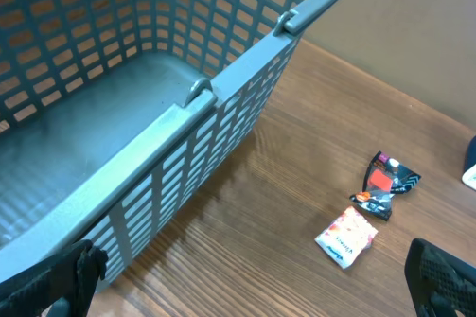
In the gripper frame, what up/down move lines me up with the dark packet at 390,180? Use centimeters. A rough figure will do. Shift 19 centimeters down.
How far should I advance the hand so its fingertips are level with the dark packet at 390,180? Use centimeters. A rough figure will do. Roughly 34 centimeters.
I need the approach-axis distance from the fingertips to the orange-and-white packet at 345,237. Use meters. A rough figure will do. Close to 0.24 meters.
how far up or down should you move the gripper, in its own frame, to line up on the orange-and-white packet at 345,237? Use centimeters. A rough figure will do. Move the gripper 22 centimeters down.
